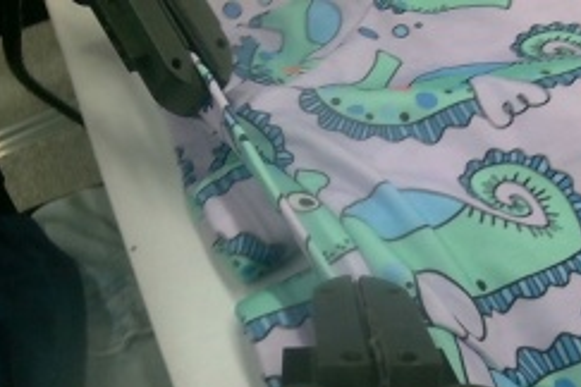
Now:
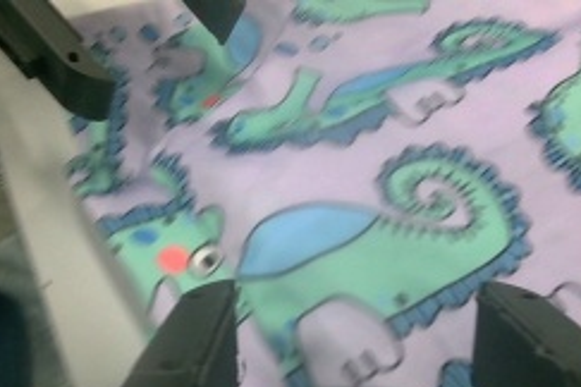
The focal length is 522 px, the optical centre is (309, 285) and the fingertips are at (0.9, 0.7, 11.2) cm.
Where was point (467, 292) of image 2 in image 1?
[542, 286]
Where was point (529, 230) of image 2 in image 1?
out of view
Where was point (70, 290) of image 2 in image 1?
[152, 256]
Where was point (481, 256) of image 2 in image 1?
[556, 256]
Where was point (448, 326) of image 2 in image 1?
[523, 314]
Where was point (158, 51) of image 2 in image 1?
[240, 27]
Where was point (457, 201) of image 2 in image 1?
[535, 205]
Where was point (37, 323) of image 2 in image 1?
[92, 283]
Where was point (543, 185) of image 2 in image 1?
out of view
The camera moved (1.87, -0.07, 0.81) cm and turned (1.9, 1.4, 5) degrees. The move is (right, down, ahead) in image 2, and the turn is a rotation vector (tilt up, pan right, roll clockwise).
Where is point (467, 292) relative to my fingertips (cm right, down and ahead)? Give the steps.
Same point in image 1: (542, 286)
Lens distortion: small
Corrected for the turn = (542, 286) rotated by (-1.9, -1.4, -5) degrees = (527, 284)
Disparity in x = 527 - 467 = 60 px
Pixels from centre = 527 - 309 = 218 px
Depth = (focal length * move right - pixels from centre * move ahead) / disparity = (522 * 1.87 - 218 * 0.81) / 60 = (976.14 - 176.58) / 60 = 799.56 / 60 = 13.3 cm
Right of the camera = (x - centre x) * depth / focal length = (467 - 309) * 13.3 / 522 = 4.0 cm
Down from the camera = (y - centre y) * depth / focal length = (292 - 285) * 13.3 / 522 = 0.2 cm
From the fingertips = (right, down, depth) - fingertips = (4.0, 0.2, 13.3) - (0.9, 0.7, 11.2) = (3.1, -0.5, 2.1) cm
If I closed now, would that point be between the fingertips? no
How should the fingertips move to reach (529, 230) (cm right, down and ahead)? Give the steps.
Same point in image 1: out of view, so can't triangulate
Depth ≈ 13.9 cm
Right of the camera = (x - centre x) * depth / focal length = (529 - 309) * 13.9 / 522 = 5.9 cm
Down from the camera = (y - centre y) * depth / focal length = (230 - 285) * 13.9 / 522 = -1.5 cm
From the fingertips = (right, down, depth) - fingertips = (5.9, -1.5, 13.9) - (0.9, 0.7, 11.2) = (5.0, -2.2, 2.7) cm
If I closed now, would that point be between the fingertips? no
